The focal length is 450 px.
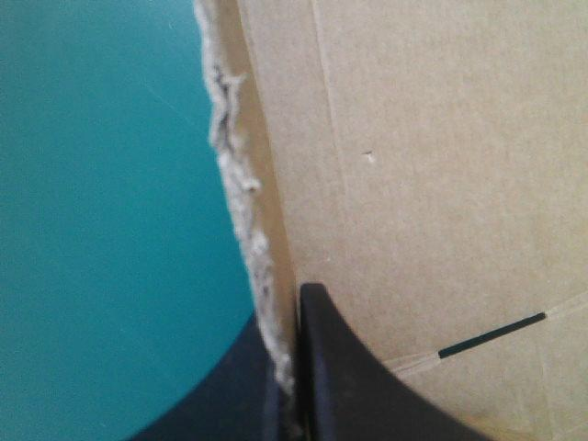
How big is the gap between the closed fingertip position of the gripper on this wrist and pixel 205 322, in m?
0.210

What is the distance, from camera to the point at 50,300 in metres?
0.352

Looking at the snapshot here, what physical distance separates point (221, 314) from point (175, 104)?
5.66 inches

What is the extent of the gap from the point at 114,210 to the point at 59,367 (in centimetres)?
14.1

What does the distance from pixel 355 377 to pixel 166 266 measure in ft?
0.858

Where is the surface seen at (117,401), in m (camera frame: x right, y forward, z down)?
(-0.131, 0.348, 0.155)

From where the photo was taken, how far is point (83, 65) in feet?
1.027

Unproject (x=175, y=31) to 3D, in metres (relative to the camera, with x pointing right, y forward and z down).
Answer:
(-0.073, 0.289, -0.105)

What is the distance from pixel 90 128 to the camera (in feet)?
1.048

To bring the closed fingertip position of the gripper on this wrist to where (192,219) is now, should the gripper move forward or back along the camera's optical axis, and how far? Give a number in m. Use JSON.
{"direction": "forward", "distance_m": 0.185}

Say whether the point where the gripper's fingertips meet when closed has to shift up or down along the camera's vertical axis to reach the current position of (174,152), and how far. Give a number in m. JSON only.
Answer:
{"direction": "up", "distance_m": 0.062}

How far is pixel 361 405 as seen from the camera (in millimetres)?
66

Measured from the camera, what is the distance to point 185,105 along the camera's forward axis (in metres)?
0.293

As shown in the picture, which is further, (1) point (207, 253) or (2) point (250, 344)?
(1) point (207, 253)

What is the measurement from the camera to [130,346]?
0.336m

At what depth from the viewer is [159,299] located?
1.060ft

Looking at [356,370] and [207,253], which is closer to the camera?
[356,370]

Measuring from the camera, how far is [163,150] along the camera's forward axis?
0.304 metres

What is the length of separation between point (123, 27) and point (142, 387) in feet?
0.837

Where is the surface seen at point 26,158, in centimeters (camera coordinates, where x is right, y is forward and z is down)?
(-19.5, 33.9, -2.9)

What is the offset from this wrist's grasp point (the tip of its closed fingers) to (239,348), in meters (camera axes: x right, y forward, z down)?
(-0.011, -0.033, -0.003)

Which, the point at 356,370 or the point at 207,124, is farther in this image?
the point at 207,124

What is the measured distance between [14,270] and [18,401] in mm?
113

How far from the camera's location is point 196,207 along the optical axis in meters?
0.303

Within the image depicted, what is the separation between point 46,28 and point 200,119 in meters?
0.132
